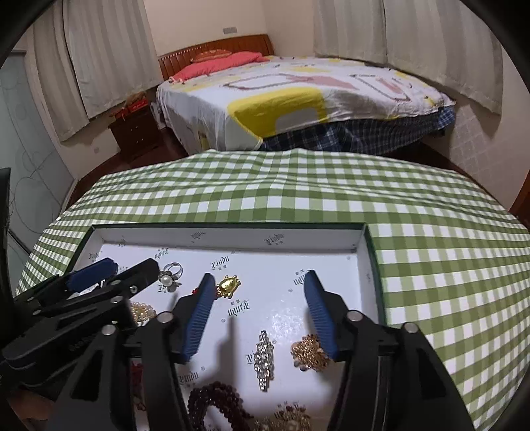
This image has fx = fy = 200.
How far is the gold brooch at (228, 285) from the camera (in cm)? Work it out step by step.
Physical size: about 2.3 cm
Edges: (220, 297), (235, 275)
Apparent size = sqrt((235 - 220)^2 + (297 - 275)^2) = 27 px
Depth = focal length * physical size / apparent size = 200 * 2.3 / 27 = 17.0 cm
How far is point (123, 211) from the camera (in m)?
0.28
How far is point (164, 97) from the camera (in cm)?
121.9
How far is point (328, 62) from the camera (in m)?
0.99
